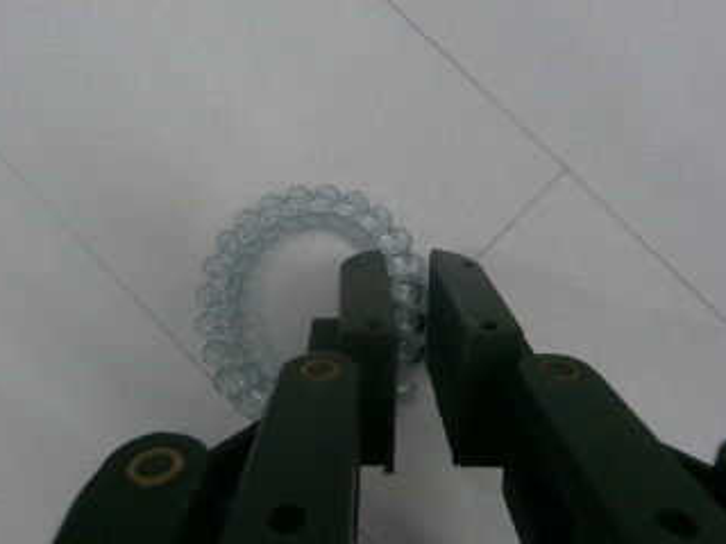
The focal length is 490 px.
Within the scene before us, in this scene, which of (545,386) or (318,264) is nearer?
(545,386)

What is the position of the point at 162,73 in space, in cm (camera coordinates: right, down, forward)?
(-4.8, -4.8, 11.8)

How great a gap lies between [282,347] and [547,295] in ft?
0.20

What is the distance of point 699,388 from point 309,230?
9.7 centimetres

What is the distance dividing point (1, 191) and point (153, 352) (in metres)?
0.05

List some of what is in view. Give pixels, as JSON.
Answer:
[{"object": "clear beaded bracelet", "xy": [266, 243]}]

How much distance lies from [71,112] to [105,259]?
3.7 cm

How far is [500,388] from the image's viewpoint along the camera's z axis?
7.6cm

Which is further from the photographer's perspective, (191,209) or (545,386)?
(191,209)

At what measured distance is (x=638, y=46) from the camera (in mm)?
116

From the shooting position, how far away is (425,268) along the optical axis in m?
0.10

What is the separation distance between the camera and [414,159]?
0.12m

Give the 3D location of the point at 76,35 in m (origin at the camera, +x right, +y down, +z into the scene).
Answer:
(-0.070, -0.058, 0.119)

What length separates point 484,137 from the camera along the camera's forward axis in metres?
0.12

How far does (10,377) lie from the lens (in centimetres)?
11.5

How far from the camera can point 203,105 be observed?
0.384 feet

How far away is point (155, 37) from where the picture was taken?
0.12 metres

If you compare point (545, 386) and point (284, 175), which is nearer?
point (545, 386)
